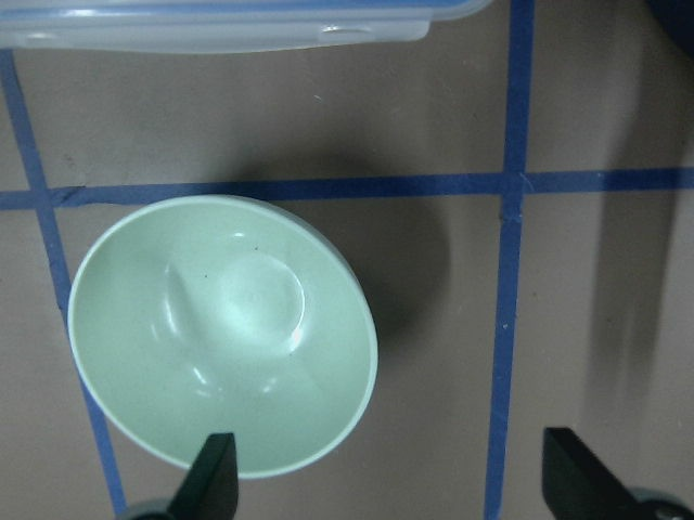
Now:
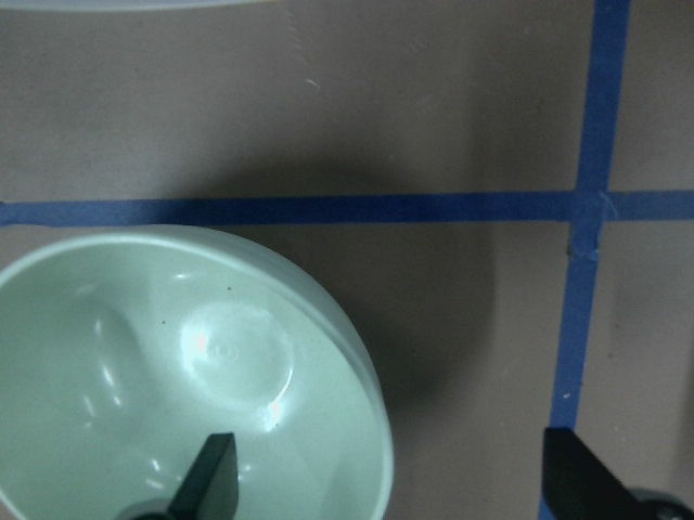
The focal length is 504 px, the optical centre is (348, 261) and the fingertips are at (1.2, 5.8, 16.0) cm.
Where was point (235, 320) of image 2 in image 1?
[259, 273]
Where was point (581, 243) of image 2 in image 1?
[509, 210]
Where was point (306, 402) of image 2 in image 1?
[314, 333]
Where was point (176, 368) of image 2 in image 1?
[214, 312]
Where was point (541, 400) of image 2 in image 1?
[487, 330]
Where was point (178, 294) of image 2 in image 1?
[217, 253]
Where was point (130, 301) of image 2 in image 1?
[182, 260]
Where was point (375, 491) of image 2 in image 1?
[363, 389]
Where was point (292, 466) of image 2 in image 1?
[303, 383]
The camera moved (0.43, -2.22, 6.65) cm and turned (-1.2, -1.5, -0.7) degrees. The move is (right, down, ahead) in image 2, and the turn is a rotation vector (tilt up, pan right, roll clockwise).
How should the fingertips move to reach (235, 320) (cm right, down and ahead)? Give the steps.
Match in image 1: (259, 273)
Lens distortion: small
Without the rotation = (259, 273) rotated by (1.2, 1.5, 0.7) degrees = (272, 261)
Parallax in y = 261 − 320 = -59 px
Pixels from centre = 261 − 261 = 0 px
Depth = (focal length × move down − pixels from centre × move ahead) / parallax = (504 × (-2.22) − 0 × 6.65) / (-59) = (-1118.88 − 0) / (-59) = -1118.88 / (-59) = 19.0 cm
Right of the camera = (x − centre x) × depth / focal length = (235 − 348) × 19.0 / 504 = -4.3 cm
Down from the camera = (y − centre y) × depth / focal length = (320 − 261) × 19.0 / 504 = 2.2 cm
Offset = (right, down, depth) − fingertips = (-4.3, 2.2, 19.0) − (1.2, 5.8, 16.0) = (-5.5, -3.6, 3.0) cm
Between the fingers? no
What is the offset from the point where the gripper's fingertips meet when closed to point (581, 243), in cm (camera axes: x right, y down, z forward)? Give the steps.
Match in image 1: (509, 210)
Lens distortion: small
Without the rotation = (509, 210) rotated by (1.2, 1.5, 0.7) degrees = (525, 201)
Parallax in x = 525 − 581 = -56 px
Pixels from centre = 525 − 348 = 177 px
Depth = (focal length × move right − pixels from centre × move ahead) / parallax = (504 × 0.43 − 177 × 6.65) / (-56) = (216.72 − 1177.05) / (-56) = -960.33 / (-56) = 17.1 cm
Right of the camera = (x − centre x) × depth / focal length = (581 − 348) × 17.1 / 504 = 7.9 cm
Down from the camera = (y − centre y) × depth / focal length = (243 − 261) × 17.1 / 504 = -0.6 cm
Offset = (right, down, depth) − fingertips = (7.9, -0.6, 17.1) − (1.2, 5.8, 16.0) = (6.7, -6.4, 1.1) cm
Between the fingers? no
